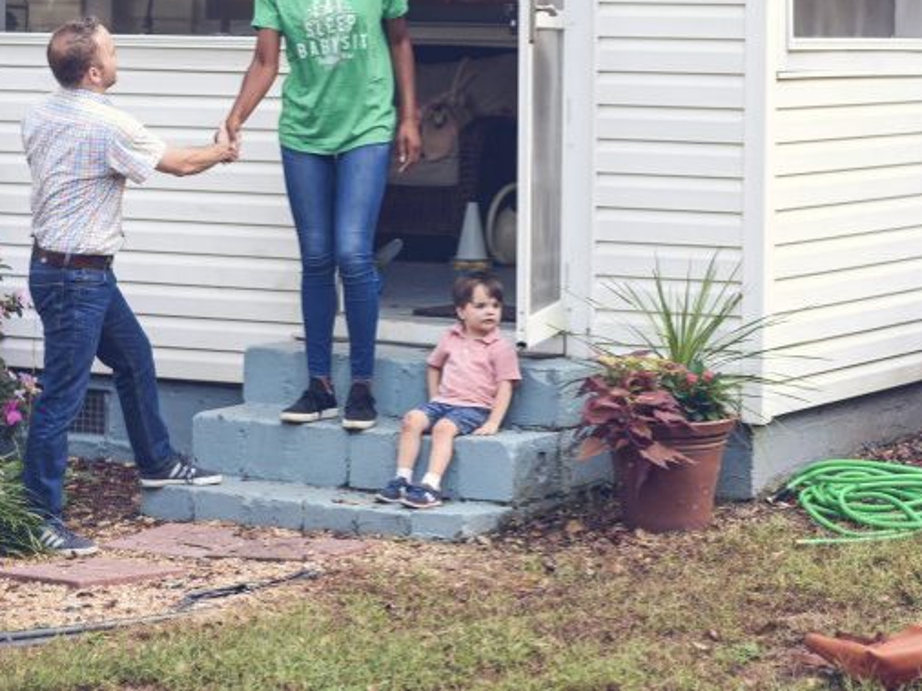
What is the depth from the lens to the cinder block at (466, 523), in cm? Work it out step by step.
Opposite edges: (409, 527), (513, 512)
Real size across the view ≈ 34.4 cm
Size in pixels = √((513 − 409)² + (527 − 512)²) = 105 px
Focal length ≈ 2200 px
Depth = focal length × real size ÷ size in pixels = 2200 × 34.4 ÷ 105 = 720.8 cm
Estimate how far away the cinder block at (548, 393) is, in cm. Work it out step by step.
Opposite edges: (505, 426), (590, 367)
Real size across the view ≈ 35.9 cm
Size in pixels = √((590 − 505)² + (426 − 367)²) = 103 px
Depth = focal length × real size ÷ size in pixels = 2200 × 35.9 ÷ 103 = 766.8 cm
